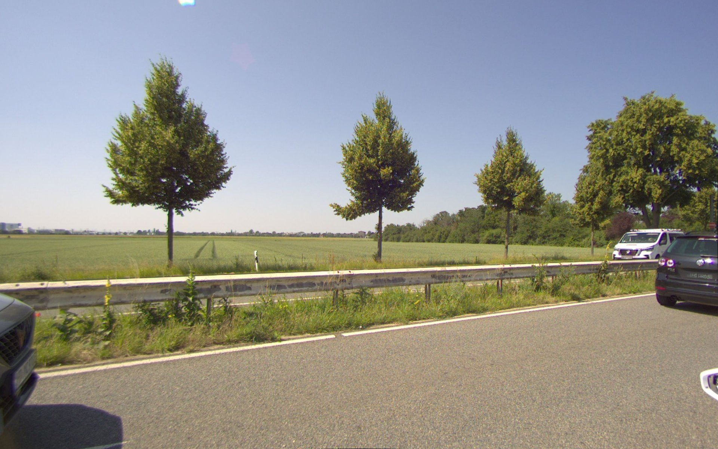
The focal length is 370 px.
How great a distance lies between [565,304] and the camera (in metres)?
7.38

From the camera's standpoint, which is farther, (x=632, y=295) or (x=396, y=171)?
(x=396, y=171)

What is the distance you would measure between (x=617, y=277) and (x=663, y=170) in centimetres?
4030

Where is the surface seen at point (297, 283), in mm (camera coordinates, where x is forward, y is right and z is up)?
(5779, -1010, -846)

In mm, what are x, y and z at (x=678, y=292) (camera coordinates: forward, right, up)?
(6928, 5971, -1171)

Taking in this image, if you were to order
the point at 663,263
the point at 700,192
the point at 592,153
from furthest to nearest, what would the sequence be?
1. the point at 700,192
2. the point at 592,153
3. the point at 663,263

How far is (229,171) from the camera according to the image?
20373mm

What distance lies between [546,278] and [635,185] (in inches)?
1432

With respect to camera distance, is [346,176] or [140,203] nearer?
[140,203]

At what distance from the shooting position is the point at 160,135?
53.8ft

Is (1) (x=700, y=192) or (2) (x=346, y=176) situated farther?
(1) (x=700, y=192)

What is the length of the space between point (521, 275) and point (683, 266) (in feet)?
9.34

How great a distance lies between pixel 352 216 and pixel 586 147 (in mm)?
36107

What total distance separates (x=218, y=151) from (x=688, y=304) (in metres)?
18.9

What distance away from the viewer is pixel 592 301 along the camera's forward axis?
779 cm

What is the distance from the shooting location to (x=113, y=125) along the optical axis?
17.5 metres

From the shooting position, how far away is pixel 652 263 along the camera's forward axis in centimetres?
730

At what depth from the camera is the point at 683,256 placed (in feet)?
22.7

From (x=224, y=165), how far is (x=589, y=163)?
3483cm

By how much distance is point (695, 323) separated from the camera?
6.16 meters

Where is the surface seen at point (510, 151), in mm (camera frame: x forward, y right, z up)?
(29480, 11929, 5803)

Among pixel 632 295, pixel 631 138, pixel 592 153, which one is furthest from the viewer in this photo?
pixel 592 153

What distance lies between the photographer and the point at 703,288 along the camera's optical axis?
6632 millimetres
